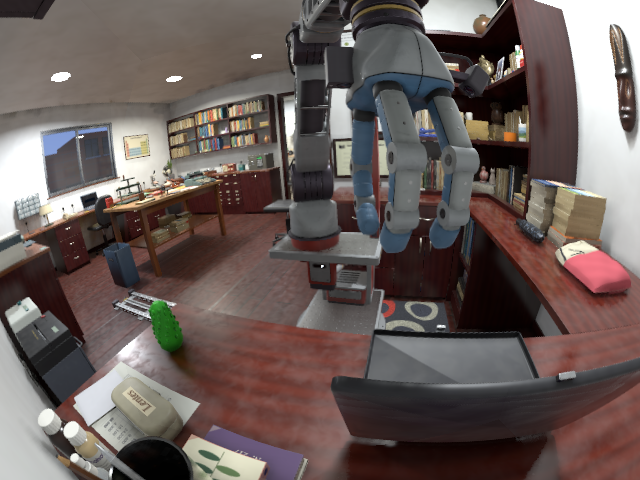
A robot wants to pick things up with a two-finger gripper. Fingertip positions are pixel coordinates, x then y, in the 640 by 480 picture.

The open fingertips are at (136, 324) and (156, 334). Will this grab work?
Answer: No

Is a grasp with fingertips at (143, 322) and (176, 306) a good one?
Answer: Yes

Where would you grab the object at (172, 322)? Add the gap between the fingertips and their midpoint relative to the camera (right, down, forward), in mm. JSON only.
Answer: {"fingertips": [[146, 320], [174, 312]], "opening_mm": 66, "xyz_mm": [-330, 159, 465]}

